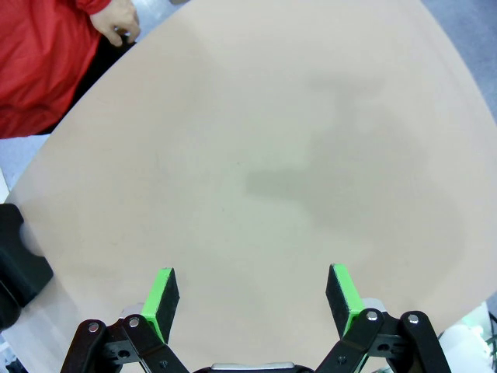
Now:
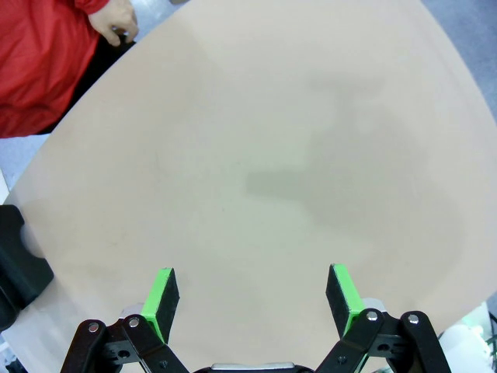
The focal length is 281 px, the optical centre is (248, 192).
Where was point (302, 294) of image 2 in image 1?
[302, 294]
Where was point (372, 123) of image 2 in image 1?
[371, 123]
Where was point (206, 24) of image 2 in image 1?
[206, 24]
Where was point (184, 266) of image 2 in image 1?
[184, 265]
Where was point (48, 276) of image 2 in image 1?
[47, 274]
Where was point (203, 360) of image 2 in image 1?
[202, 360]
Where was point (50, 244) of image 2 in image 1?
[50, 244]
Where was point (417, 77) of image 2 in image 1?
[416, 77]
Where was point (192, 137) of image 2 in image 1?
[192, 137]
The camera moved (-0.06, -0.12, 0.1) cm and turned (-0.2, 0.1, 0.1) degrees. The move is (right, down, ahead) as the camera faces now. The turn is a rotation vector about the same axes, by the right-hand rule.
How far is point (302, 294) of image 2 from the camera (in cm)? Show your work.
Same point in image 1: (302, 294)
Lens distortion: too large to triangulate
Estimated depth ≈ 34.3 cm
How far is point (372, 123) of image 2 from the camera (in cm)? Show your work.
Same point in image 1: (371, 123)
Lens distortion: too large to triangulate
Estimated depth ≈ 30.0 cm
